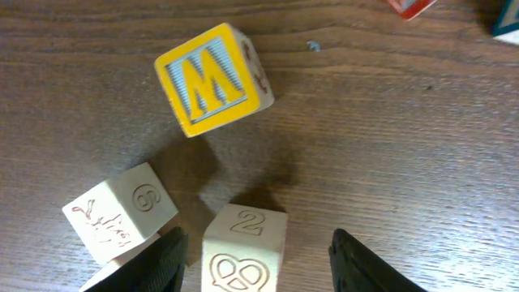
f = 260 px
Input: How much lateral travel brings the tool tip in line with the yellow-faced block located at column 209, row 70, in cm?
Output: left: 1.6
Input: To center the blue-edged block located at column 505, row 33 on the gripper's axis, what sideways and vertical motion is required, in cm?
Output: right: 8.5, up: 6.9
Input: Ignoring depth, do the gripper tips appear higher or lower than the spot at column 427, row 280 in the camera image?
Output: higher
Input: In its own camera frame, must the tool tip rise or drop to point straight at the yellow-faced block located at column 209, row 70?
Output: up
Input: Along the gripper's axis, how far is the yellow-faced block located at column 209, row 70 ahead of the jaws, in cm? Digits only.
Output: 2.0
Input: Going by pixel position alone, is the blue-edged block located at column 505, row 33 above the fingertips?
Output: yes
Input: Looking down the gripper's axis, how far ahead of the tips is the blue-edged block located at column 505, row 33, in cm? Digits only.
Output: 2.6
